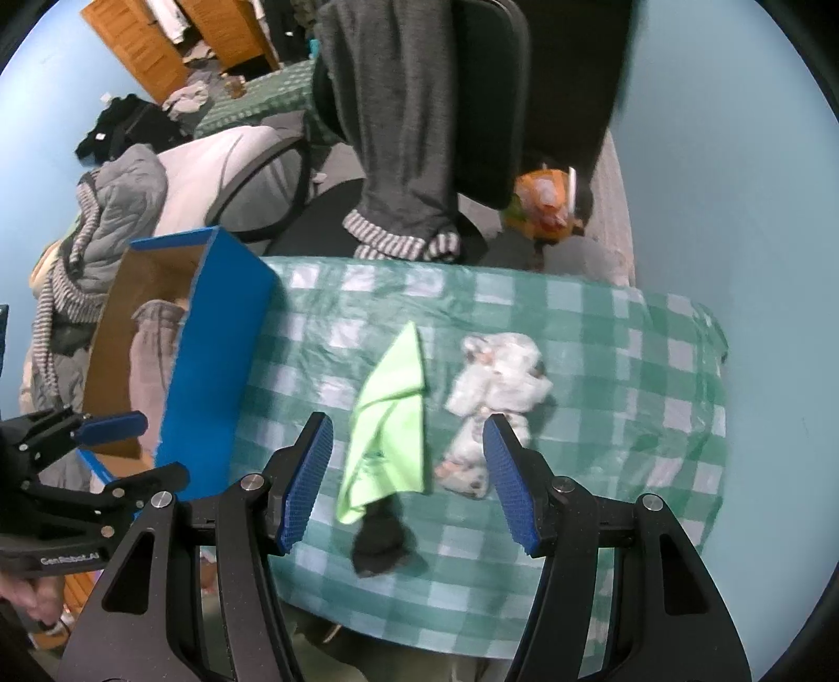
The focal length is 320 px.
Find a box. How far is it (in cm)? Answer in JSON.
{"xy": [205, 268], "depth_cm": 25.2}
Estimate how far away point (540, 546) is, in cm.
6.3
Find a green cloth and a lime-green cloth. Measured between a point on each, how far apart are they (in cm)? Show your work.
Green cloth: at (630, 420), depth ≈ 23.8 cm
Lime-green cloth: at (383, 465), depth ≈ 26.9 cm
Difference across the image ≈ 22.9 cm
Depth difference = 26.9 − 23.8 = 3.1 cm
Distance = √(difference across the image² + depth difference²) = √(22.9² + 3.1²) = 23.1 cm
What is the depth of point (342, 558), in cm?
25.9
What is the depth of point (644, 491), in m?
0.213
